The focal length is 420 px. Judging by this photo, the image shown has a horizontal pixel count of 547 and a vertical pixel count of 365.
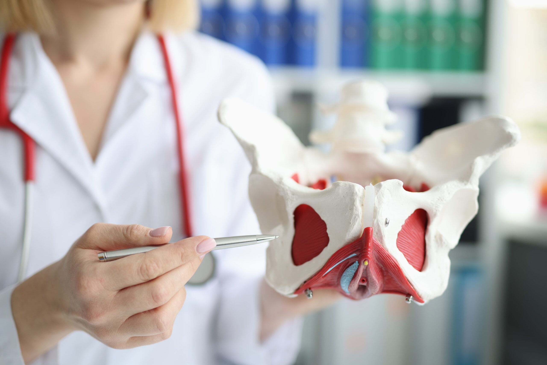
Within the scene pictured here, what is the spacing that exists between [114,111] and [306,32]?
92 centimetres

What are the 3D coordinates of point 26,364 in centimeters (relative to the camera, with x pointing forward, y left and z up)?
(58, 35, -26)

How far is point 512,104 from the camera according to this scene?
1999 mm

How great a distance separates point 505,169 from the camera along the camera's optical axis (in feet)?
6.84

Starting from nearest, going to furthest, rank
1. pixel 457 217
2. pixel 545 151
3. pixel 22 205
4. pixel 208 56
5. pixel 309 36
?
1. pixel 457 217
2. pixel 22 205
3. pixel 208 56
4. pixel 309 36
5. pixel 545 151

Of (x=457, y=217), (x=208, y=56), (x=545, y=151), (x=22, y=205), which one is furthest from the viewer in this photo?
(x=545, y=151)

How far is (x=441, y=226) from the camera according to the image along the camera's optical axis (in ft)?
1.69

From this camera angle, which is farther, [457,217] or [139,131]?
[139,131]

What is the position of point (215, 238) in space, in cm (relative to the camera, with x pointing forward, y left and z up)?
(45, 6, -6)

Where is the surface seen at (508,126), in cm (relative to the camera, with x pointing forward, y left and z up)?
(48, -27, 6)

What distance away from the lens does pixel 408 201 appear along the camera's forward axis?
0.46 m

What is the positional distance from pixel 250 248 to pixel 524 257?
117cm

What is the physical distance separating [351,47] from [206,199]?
1.00m

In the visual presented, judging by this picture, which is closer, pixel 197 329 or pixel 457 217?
pixel 457 217

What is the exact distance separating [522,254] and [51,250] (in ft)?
5.05

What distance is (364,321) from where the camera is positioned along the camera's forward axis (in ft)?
5.16

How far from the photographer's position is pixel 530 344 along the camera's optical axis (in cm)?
149

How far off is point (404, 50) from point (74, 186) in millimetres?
1268

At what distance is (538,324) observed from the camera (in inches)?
57.4

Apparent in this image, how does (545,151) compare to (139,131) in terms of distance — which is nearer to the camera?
(139,131)

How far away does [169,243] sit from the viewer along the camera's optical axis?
0.42 meters

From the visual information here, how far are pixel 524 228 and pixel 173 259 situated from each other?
1489 millimetres

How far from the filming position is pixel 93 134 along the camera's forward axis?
2.61ft
